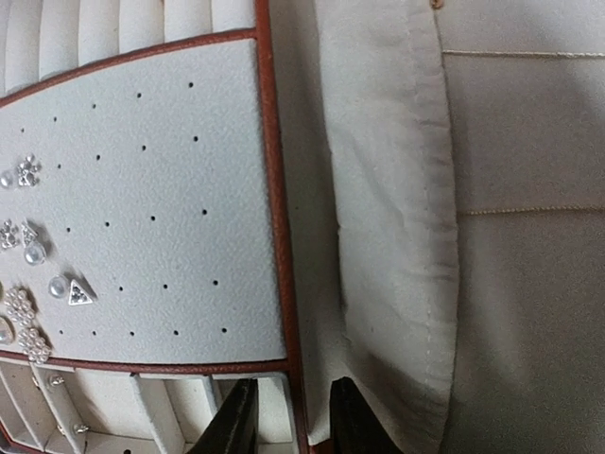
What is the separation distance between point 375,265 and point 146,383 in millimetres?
82

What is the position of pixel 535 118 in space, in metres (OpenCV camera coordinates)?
(0.045, -0.020, 0.047)

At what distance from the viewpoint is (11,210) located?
2.87 inches

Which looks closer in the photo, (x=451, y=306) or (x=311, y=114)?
(x=451, y=306)

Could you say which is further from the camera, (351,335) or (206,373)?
(351,335)

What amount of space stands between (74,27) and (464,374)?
149mm

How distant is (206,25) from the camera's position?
6.9 cm

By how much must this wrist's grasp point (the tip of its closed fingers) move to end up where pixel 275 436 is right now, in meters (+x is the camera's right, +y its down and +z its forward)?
(-0.007, 0.028, 0.013)

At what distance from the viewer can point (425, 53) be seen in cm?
6.3

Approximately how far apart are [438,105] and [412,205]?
2.6cm

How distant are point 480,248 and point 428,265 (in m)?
0.016

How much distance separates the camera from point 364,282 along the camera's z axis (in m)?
0.101

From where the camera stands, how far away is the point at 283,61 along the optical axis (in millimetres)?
97

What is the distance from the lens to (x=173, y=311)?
0.262ft

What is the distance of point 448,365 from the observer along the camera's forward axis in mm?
75

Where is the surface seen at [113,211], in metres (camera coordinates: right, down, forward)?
(-0.046, -0.004, 0.074)

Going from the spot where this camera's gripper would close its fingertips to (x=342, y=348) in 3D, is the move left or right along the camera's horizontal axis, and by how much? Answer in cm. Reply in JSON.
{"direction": "right", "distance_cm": 1.9}

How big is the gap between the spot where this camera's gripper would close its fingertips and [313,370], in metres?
0.026

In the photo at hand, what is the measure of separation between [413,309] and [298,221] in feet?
0.156

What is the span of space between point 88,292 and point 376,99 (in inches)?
3.76

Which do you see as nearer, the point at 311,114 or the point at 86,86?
the point at 86,86

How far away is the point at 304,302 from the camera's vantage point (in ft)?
0.377

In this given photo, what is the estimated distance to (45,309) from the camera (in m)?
0.078

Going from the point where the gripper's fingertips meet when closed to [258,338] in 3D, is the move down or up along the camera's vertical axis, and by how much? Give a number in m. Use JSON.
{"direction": "up", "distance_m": 0.023}

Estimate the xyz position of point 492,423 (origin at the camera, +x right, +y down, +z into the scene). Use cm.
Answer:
(5.2, 5.1, 6.3)
